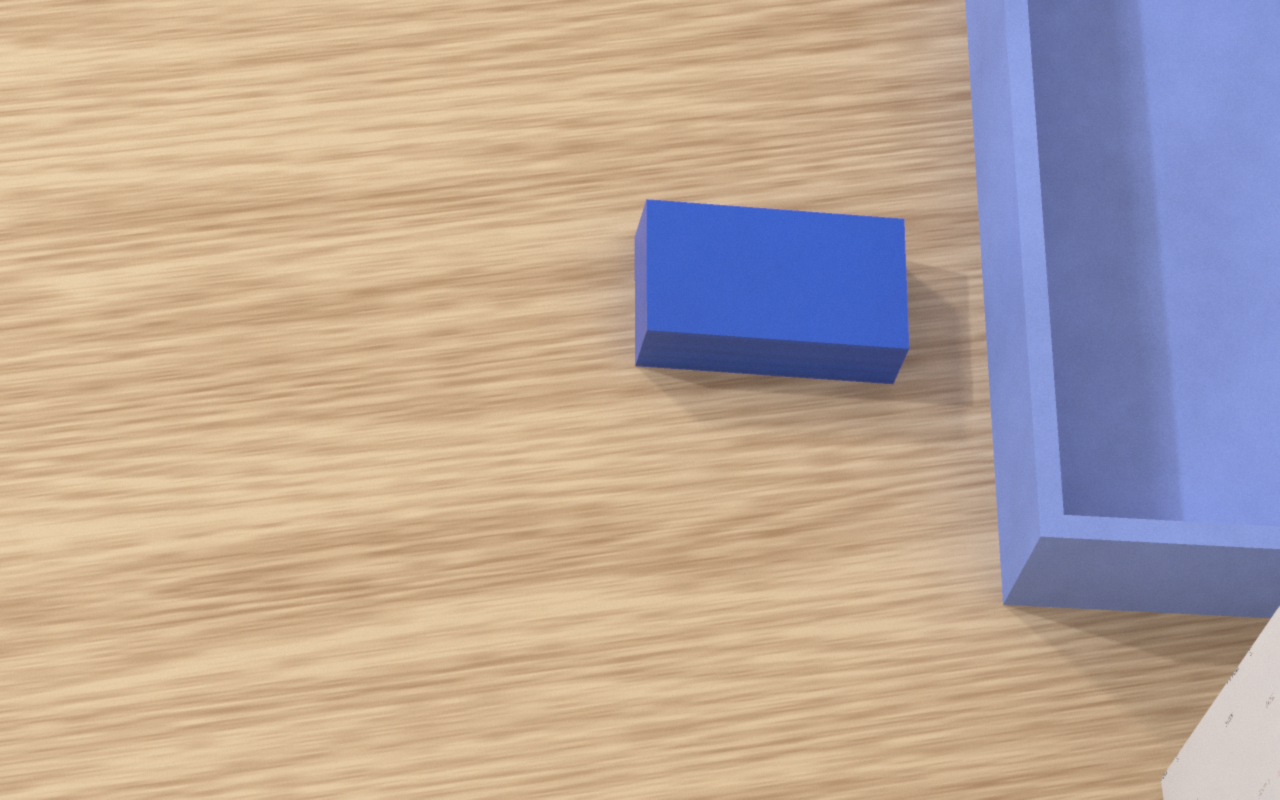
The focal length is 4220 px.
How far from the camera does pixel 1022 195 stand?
118.0 cm

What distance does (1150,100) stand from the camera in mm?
1251

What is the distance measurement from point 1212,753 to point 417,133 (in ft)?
0.958

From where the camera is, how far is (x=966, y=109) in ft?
4.077

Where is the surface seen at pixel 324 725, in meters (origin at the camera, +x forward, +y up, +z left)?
(1.121, -0.086, 0.084)

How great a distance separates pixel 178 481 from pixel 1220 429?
296 mm

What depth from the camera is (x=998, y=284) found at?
1.196 meters

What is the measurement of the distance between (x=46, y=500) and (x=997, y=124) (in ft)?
0.957

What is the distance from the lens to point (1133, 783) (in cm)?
115.0

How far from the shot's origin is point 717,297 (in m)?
1.175

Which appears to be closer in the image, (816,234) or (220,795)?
(220,795)

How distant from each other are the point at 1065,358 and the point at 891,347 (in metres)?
0.059

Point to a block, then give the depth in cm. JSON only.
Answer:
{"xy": [770, 292], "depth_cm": 117.9}

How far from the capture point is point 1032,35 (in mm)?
1255

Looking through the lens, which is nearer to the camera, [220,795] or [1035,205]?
[220,795]

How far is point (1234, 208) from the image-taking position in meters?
1.238

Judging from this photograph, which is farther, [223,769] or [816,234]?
[816,234]

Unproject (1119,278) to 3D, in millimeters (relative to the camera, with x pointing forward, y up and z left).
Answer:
(1220, 35, -139)
